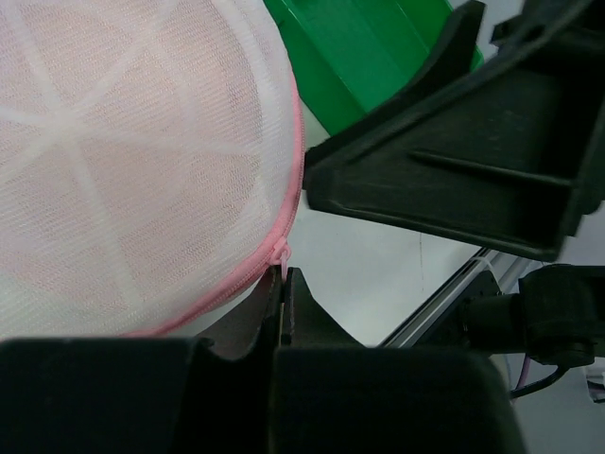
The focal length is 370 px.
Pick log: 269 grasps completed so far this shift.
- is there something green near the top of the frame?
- Yes, there's a green object at the top, behind the black parts.
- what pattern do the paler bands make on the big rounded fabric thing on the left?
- spokes radiating from a point
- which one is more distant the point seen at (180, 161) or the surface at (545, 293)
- The surface at (545, 293)
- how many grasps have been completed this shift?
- 269 grasps have been completed so far this shift.
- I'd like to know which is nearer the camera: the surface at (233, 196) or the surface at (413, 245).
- The surface at (233, 196)
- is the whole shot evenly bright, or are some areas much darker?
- It's uneven; the gripper at the bottom is very dark while the surface behind it is much lighter.
